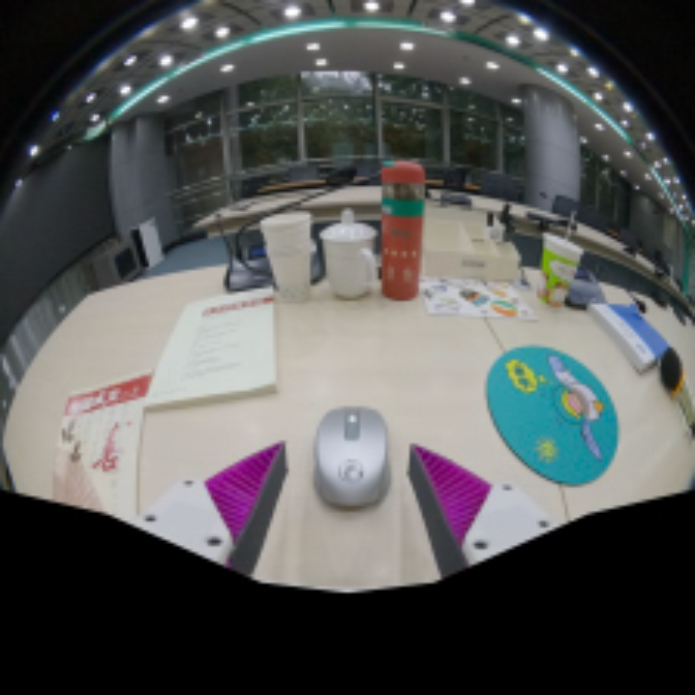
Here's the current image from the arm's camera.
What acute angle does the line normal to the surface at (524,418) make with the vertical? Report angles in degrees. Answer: 0
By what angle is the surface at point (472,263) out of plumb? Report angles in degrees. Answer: 8
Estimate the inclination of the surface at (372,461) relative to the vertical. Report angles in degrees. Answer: 88
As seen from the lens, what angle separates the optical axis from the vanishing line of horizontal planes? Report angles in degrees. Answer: 39
